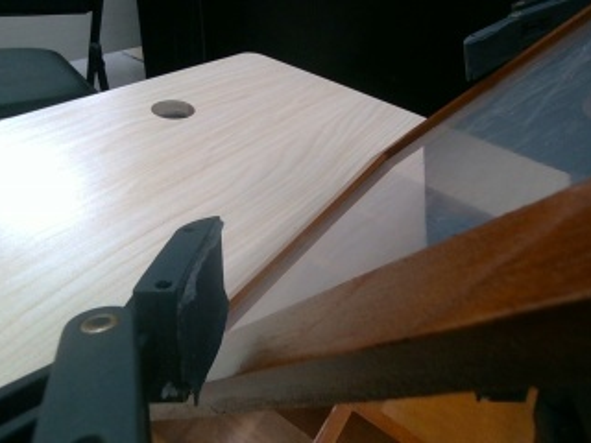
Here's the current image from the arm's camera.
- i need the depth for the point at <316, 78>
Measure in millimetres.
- 612 millimetres
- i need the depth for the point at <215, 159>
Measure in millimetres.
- 400 millimetres
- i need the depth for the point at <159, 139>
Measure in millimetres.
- 411 millimetres
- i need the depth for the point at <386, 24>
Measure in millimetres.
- 1017 millimetres
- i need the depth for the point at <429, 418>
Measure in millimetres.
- 226 millimetres
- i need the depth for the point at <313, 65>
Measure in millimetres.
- 1207 millimetres
